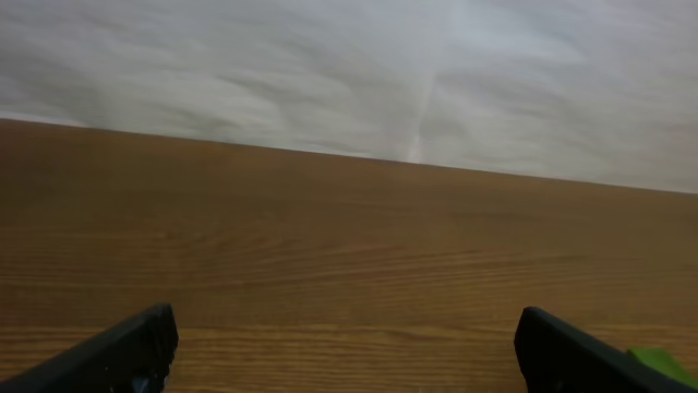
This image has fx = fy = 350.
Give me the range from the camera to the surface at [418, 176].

63 cm

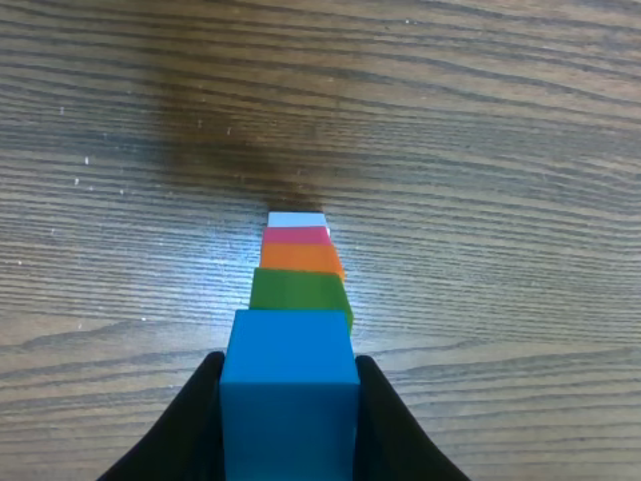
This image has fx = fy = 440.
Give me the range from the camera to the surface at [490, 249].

22 cm

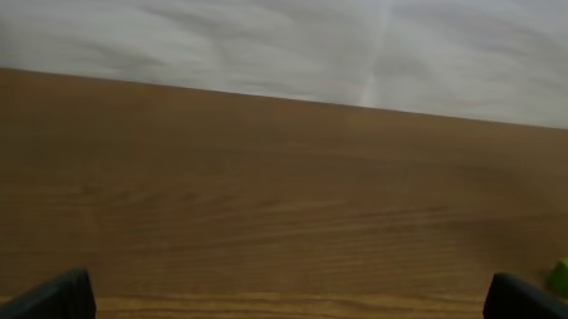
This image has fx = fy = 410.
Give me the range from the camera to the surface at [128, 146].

46 cm

